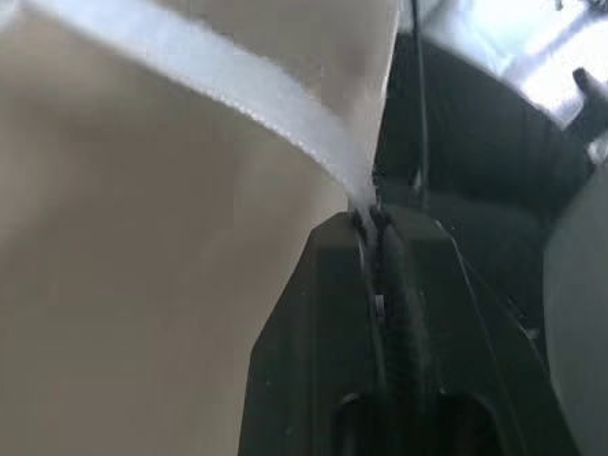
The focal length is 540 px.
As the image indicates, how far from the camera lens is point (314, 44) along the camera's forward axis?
0.255 m

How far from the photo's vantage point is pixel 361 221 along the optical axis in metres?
0.088

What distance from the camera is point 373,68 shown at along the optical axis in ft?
0.883

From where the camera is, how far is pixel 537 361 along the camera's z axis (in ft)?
0.202

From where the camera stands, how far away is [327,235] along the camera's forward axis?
0.082 meters

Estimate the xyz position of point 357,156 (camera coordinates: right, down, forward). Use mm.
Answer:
(9, -13, 93)

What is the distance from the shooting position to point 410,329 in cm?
6.4

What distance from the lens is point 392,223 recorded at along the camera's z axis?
8.4 cm

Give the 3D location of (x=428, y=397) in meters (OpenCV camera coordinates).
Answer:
(0.014, 0.018, 0.058)

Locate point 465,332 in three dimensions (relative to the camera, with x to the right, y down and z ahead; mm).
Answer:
(19, 12, 62)

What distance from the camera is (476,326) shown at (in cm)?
6.3

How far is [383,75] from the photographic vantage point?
271 mm
